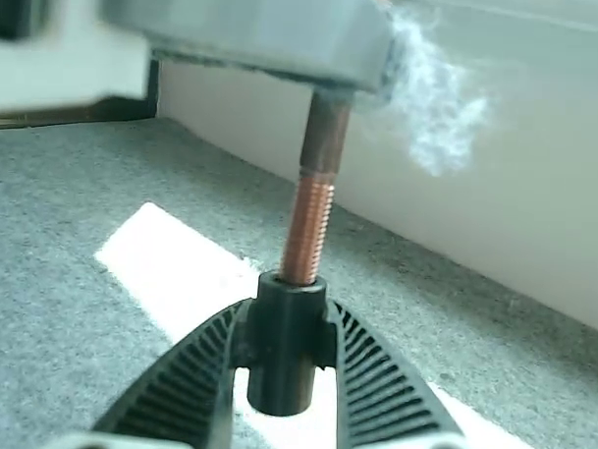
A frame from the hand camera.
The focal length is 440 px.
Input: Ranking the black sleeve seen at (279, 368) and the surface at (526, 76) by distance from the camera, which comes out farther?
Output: My answer is the surface at (526, 76).
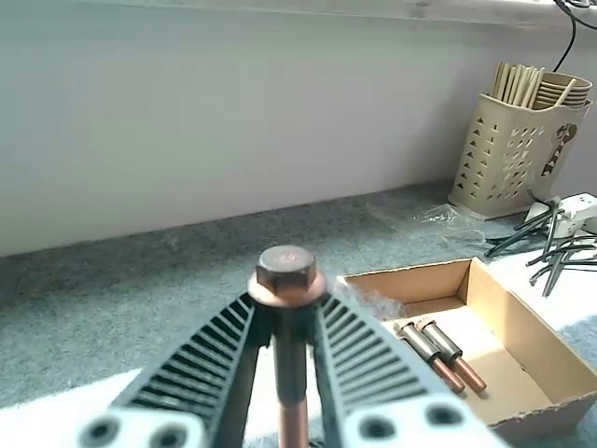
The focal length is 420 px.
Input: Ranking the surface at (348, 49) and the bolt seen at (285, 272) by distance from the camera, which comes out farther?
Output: My answer is the surface at (348, 49).
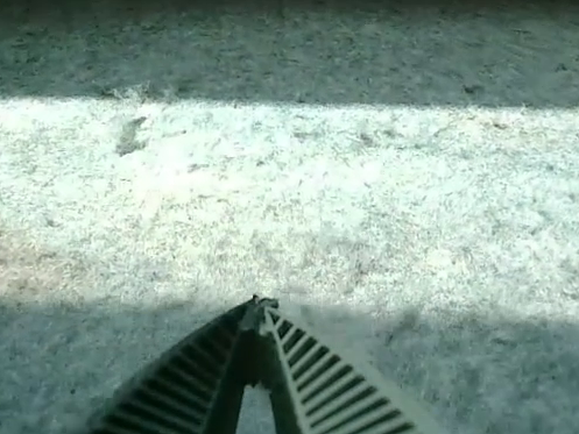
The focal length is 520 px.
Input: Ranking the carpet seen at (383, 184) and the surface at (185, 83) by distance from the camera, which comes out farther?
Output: My answer is the surface at (185, 83).
